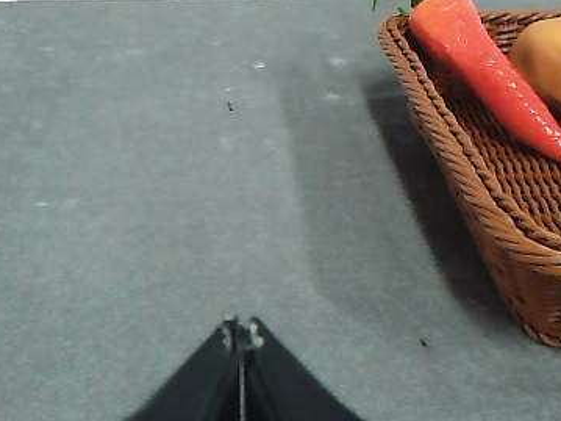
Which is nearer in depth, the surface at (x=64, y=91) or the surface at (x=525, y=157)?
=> the surface at (x=525, y=157)
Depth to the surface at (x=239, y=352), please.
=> about 11.4 centimetres
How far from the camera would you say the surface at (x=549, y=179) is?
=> about 40.5 centimetres
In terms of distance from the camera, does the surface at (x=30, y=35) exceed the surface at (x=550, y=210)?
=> yes
